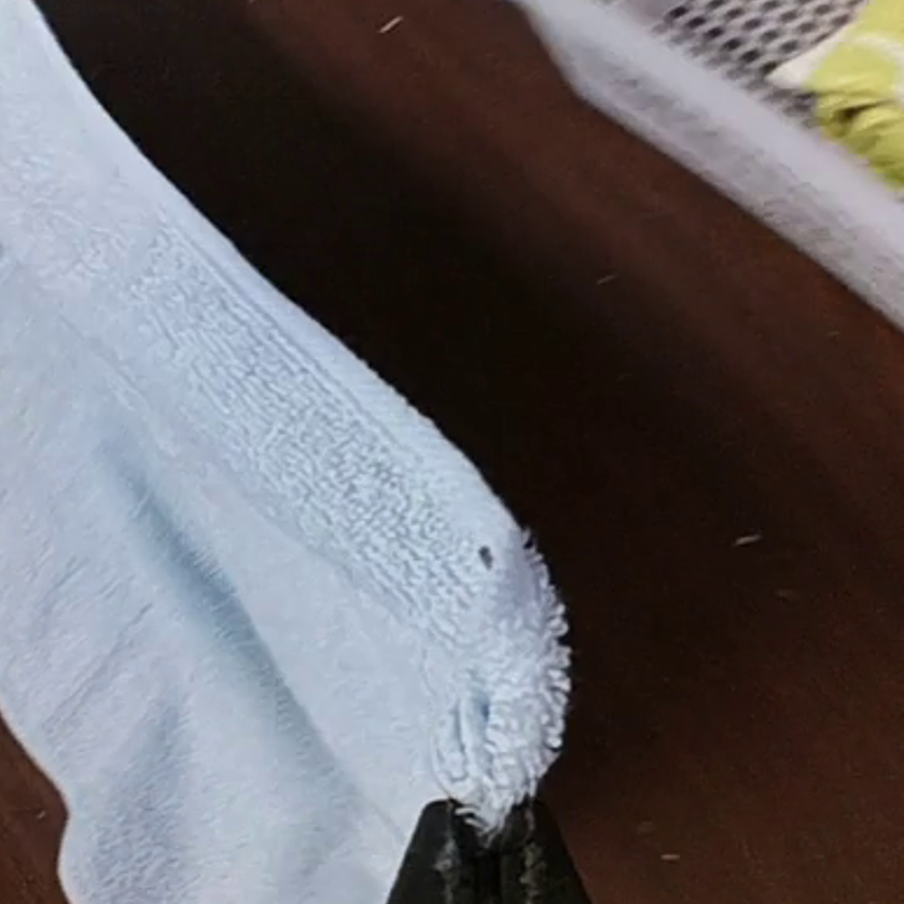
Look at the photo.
Prompt: To get the yellow-green patterned towel @ (902,82) over to the pale blue towel @ (5,288), would it have to go right or left in the image?
(1) right
(2) left
Response: (2)

Prompt: vertically in the picture, does the pale blue towel @ (5,288) go down or up to reach the yellow-green patterned towel @ (902,82)?
(1) down
(2) up
Response: (2)

